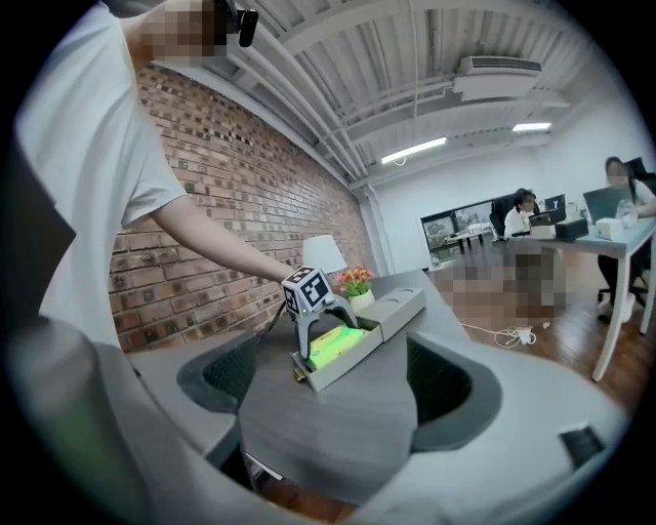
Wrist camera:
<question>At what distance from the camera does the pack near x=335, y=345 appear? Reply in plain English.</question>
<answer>Roughly 0.31 m from the viewpoint.</answer>
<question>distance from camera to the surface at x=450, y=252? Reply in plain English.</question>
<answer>I'd say 3.26 m.</answer>
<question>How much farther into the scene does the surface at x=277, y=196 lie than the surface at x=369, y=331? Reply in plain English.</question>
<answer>Around 0.66 m deeper.</answer>
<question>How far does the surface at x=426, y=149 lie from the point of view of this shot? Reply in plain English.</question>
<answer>The camera is 2.51 m from the surface at x=426, y=149.</answer>
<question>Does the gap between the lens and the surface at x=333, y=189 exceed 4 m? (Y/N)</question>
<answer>N</answer>
